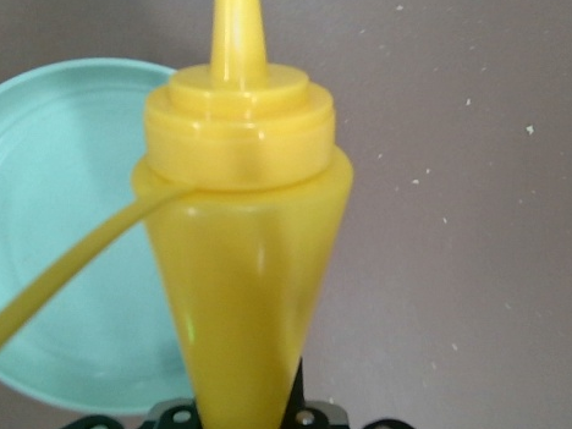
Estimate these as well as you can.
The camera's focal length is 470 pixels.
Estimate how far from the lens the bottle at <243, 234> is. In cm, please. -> 9.5
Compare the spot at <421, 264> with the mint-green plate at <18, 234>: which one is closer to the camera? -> mint-green plate at <18, 234>
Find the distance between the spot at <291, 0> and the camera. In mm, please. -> 247
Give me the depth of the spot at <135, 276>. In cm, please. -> 27.4
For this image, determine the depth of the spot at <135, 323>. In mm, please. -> 282
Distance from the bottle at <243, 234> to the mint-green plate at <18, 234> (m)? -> 0.212
